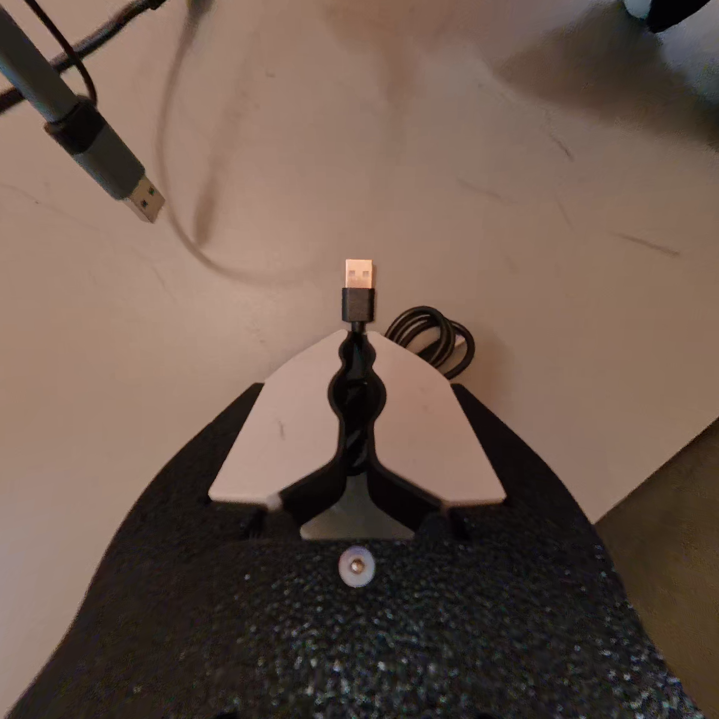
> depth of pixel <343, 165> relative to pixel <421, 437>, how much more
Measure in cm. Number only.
6.1
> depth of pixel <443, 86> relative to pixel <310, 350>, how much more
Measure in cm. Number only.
2.5
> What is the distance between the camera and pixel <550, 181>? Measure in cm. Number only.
14.2
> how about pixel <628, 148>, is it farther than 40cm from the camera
No.
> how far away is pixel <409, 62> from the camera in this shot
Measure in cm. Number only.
13.4
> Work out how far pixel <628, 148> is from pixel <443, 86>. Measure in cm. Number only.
9.2
